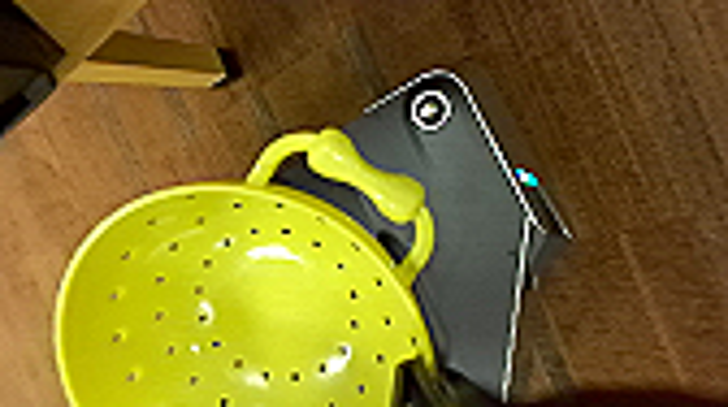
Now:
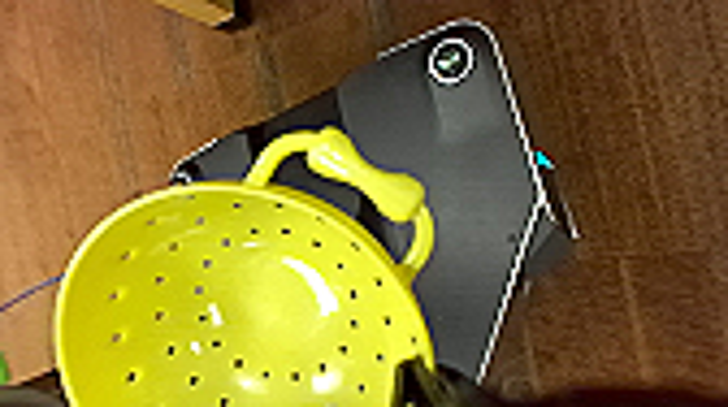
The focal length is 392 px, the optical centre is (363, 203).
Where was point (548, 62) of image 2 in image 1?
[519, 71]
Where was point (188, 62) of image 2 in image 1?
[191, 120]
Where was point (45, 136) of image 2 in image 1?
[73, 206]
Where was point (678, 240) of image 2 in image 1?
[666, 209]
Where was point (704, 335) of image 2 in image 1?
[705, 288]
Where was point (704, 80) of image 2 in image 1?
[662, 64]
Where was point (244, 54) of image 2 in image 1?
[241, 103]
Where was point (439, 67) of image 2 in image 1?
[421, 115]
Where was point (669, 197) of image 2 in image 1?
[650, 172]
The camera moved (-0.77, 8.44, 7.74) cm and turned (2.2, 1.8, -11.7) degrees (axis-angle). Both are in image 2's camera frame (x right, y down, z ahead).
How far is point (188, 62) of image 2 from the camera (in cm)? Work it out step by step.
Same point in image 1: (191, 120)
Lens distortion: small
With the camera's turn undone = (191, 120) rotated by (-2.2, -1.8, 11.7) degrees = (197, 100)
Disparity in y = 100 - 62 = 38 px
Pixels from centre = 100 - 203 = -103 px
Depth = (focal length * move down - pixels from centre * move ahead) / disparity = (392 * 8.44 - (-103) * 7.74) / 38 = (3308.48 - (-797.22)) / 38 = 4105.7 / 38 = 108.0 cm
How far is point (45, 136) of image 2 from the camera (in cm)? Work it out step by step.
Same point in image 1: (73, 206)
Lens distortion: small
With the camera's turn undone = (73, 206) rotated by (-2.2, -1.8, 11.7) degrees = (58, 160)
Disparity in y = 160 - 136 = 24 px
Pixels from centre = 160 - 203 = -43 px
Depth = (focal length * move down - pixels from centre * move ahead) / disparity = (392 * 8.44 - (-43) * 7.74) / 24 = (3308.48 - (-332.82)) / 24 = 3641.3 / 24 = 151.7 cm
